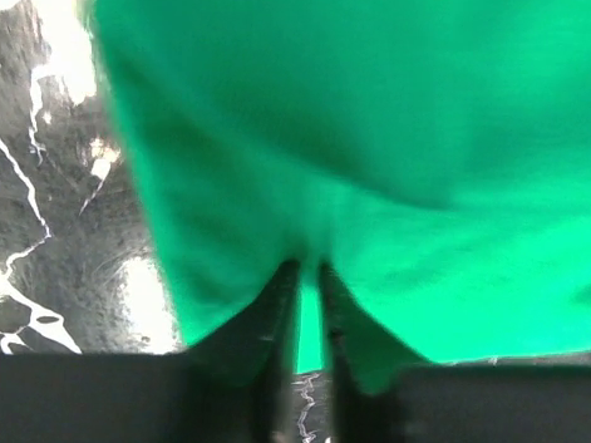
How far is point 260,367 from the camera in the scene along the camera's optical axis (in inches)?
2.93

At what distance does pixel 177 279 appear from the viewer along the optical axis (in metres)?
0.156

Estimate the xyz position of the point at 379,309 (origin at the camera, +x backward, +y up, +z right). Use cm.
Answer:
(-17.8, -3.2, 3.1)

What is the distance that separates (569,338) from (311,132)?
0.154 meters

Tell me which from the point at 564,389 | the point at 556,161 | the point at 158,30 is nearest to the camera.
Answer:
the point at 564,389

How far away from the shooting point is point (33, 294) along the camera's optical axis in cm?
16.1

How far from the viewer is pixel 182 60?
0.384 ft

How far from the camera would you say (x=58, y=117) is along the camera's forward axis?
125mm

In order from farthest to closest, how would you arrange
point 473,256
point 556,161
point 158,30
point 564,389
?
point 473,256
point 556,161
point 158,30
point 564,389

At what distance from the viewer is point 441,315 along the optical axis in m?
0.186

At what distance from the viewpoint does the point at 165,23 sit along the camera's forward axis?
0.111m

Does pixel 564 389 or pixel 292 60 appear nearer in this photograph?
pixel 564 389

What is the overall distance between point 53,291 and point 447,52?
0.141 m

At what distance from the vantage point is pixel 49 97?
12.2 centimetres

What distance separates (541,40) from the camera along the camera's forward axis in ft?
0.410

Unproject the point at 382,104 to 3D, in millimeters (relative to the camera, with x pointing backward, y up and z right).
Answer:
(-130, 31, 23)

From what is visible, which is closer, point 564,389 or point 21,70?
point 564,389

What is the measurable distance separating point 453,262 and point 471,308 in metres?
0.029

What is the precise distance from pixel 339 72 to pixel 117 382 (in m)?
0.105

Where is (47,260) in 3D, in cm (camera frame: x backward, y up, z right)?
(-15.3, -1.2, -7.7)

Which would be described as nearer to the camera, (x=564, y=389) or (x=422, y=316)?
(x=564, y=389)

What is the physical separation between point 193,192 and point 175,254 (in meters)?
0.023

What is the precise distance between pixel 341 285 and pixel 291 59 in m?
0.058
